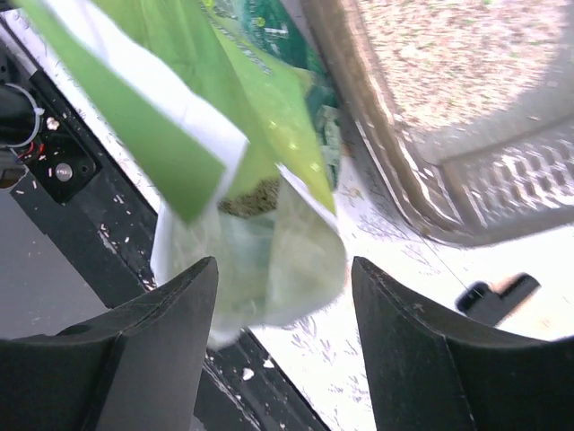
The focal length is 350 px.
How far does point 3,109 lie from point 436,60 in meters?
0.407

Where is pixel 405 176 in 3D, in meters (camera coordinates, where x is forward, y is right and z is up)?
(0.253, 0.085, 0.031)

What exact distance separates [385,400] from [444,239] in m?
0.193

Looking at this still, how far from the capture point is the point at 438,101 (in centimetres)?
31.4

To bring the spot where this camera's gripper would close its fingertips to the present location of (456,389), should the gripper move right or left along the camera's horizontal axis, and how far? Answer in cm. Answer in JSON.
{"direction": "right", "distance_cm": 3.0}

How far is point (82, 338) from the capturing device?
65 mm

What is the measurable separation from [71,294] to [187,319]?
385 mm

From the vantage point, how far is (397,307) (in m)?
0.091

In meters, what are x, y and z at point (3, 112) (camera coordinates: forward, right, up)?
(0.337, -0.275, 0.103)

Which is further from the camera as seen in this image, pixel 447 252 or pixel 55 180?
pixel 55 180

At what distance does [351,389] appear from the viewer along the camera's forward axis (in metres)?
0.376

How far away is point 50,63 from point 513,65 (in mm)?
457

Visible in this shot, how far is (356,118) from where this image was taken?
0.875 feet

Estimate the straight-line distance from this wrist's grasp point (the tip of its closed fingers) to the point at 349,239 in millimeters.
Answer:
214

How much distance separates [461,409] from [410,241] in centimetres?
29.7

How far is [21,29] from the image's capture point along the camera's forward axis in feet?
1.233

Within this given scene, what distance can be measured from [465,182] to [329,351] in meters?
0.223

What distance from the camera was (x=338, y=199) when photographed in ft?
1.151

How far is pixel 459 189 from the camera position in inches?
9.88

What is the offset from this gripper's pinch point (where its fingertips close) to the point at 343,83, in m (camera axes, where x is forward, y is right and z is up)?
(0.112, 0.043, 0.120)

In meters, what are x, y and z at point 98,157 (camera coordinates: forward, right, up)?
(0.386, -0.209, 0.068)

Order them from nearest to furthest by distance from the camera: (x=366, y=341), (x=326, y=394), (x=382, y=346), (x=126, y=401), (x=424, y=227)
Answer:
1. (x=126, y=401)
2. (x=382, y=346)
3. (x=366, y=341)
4. (x=424, y=227)
5. (x=326, y=394)

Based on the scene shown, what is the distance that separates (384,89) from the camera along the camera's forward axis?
0.241m

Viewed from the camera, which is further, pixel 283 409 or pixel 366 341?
pixel 283 409

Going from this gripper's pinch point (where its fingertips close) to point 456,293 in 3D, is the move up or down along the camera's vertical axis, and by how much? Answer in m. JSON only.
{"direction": "down", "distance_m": 0.053}

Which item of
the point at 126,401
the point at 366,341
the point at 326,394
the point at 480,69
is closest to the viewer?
the point at 126,401
